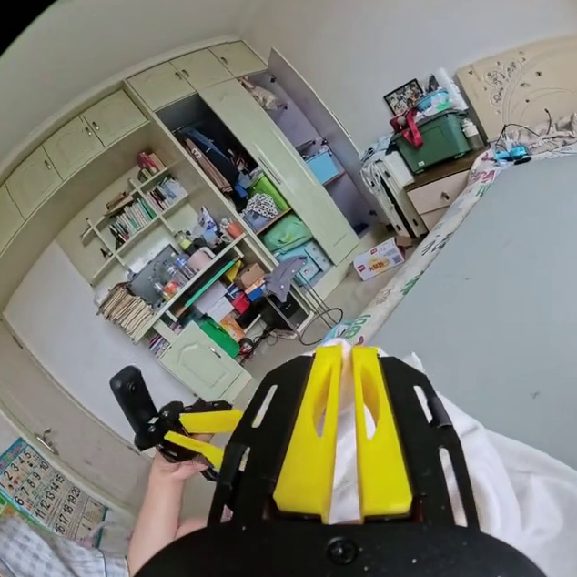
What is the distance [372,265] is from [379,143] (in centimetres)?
101.4

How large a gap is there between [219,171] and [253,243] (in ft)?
2.373

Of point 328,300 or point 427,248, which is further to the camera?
point 328,300

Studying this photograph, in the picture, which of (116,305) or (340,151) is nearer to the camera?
(116,305)

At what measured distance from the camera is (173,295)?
218.6cm

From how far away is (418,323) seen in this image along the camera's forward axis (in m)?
0.451

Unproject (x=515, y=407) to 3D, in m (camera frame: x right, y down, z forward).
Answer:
(0.262, 0.125, 0.194)

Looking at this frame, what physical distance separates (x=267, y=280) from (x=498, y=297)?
69.46 inches

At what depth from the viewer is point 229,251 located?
7.743 ft

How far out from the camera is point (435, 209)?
1642mm

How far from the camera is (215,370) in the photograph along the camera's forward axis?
6.982 ft

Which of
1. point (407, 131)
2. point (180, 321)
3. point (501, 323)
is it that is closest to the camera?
point (501, 323)

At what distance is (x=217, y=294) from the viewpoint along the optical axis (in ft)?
8.101

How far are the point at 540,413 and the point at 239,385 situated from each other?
2.293 metres

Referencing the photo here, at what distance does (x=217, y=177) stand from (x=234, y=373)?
1.725m

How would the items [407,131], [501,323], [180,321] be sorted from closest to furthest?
[501,323] < [407,131] < [180,321]

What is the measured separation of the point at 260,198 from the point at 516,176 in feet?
6.635

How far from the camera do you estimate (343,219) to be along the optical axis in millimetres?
2683

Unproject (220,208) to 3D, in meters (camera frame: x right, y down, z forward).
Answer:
(-0.630, -0.737, 2.347)

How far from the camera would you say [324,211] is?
2594 millimetres

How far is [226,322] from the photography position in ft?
8.045

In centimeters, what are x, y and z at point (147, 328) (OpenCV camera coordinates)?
(-118.2, 27.3, 200.1)
